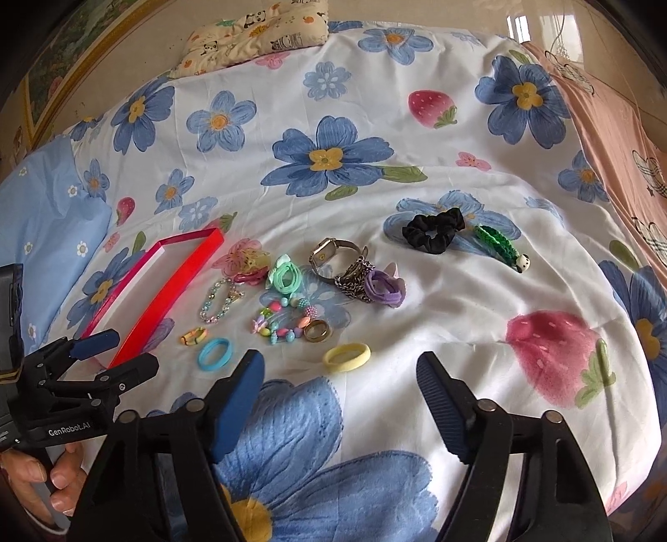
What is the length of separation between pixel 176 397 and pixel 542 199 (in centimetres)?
64.1

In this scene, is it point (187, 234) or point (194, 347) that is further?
point (187, 234)

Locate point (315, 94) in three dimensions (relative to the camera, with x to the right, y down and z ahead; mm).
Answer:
(-56, -448, 483)

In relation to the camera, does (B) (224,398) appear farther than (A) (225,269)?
No

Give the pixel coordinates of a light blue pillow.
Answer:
[37,233]

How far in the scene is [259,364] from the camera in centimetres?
10.4

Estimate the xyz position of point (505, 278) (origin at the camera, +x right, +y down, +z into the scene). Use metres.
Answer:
(0.166, -0.006, 0.217)

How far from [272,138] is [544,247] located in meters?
0.583

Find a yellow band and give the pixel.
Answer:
[347,357]

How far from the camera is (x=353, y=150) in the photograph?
0.498m

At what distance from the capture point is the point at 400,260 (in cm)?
26.5

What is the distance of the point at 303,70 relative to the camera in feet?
1.465

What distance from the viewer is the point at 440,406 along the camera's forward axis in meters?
0.083

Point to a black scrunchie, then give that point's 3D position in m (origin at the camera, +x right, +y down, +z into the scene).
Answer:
[433, 229], at (0.110, -0.064, 0.280)

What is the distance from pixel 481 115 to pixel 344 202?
437 millimetres

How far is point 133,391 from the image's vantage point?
0.645 feet

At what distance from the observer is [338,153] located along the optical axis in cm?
50.9

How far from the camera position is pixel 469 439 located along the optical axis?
0.202 ft

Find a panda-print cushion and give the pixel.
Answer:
[254,37]

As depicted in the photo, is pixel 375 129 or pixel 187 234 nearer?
pixel 187 234

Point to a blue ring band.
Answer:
(214, 354)

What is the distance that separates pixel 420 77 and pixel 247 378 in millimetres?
670

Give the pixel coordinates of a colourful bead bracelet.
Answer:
(283, 321)
